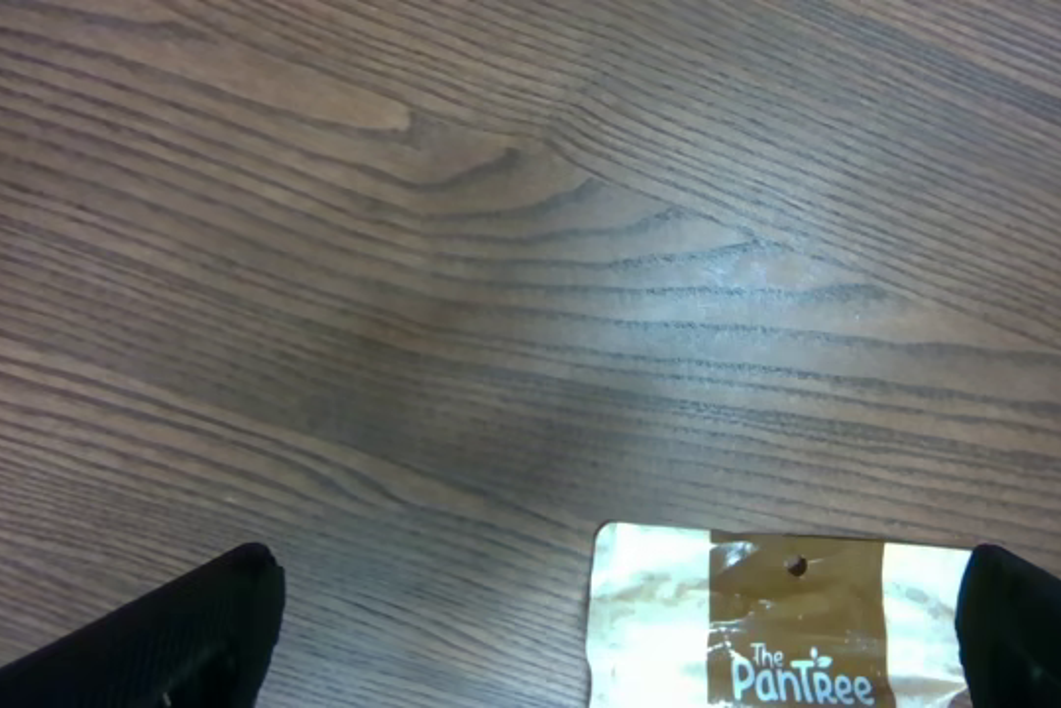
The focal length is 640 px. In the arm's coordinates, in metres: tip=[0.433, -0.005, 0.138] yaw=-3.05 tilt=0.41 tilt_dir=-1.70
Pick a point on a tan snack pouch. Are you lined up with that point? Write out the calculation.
Tan snack pouch: pixel (741, 618)
Going straight down, the gripper lands at: (572, 423)
Gap right in the picture ≈ 0.068 m
Gap up in the picture ≈ -0.079 m
Picture right, in the arm's axes = (cos(yaw), sin(yaw)) = (cos(-3.05), sin(-3.05)) = (-0.996, -0.091)
Picture up, in the arm's axes = (-sin(yaw), cos(yaw)) = (0.091, -0.996)
Move = gap right × picture right + gap up × picture up = 0.068 × (-0.996, -0.091) + (-0.079) × (0.091, -0.996) = (-0.075, 0.072) m
New position = tip + move = (0.433, -0.005) + (-0.075, 0.072) = (0.358, 0.067) m
Distance to move = √((-0.075)² + 0.072²) = 0.104 m
Lined up (within 0.02 m)? 0.104 ≥ 0.02, so no
